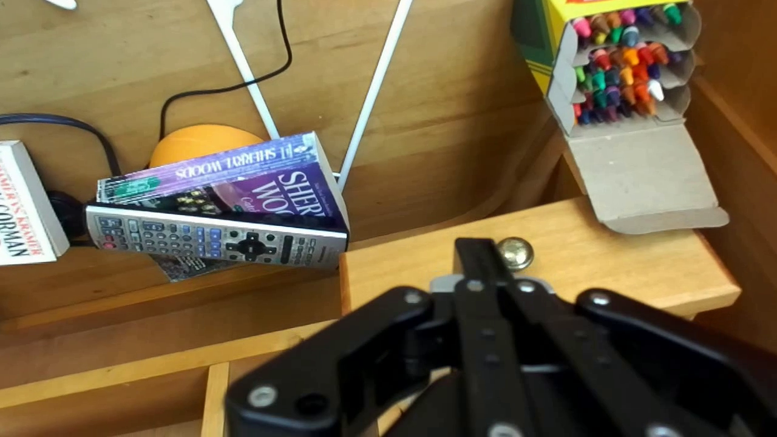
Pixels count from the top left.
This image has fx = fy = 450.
(1) The length of the remote is what?
Solution: 19.0 cm
(2) Is the knob nearer the camera than the remote, or is it the reverse?
Solution: The knob
